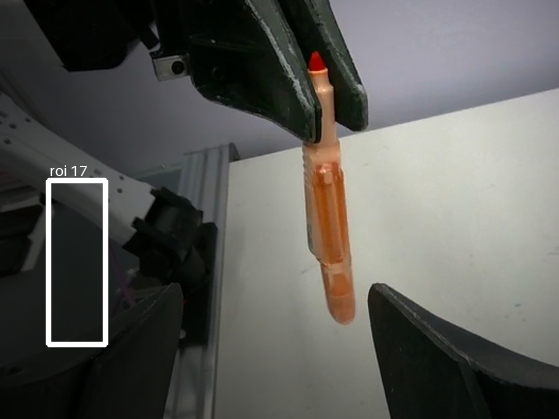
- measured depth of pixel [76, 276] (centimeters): 64.3
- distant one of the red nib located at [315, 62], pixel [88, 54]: pixel [88, 54]
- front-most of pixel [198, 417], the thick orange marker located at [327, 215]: thick orange marker located at [327, 215]
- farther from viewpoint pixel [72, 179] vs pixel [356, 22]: pixel [356, 22]
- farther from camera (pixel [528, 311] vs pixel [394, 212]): pixel [394, 212]
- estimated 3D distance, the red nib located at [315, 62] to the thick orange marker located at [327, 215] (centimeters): 5.3
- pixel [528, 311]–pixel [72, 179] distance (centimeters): 50.6
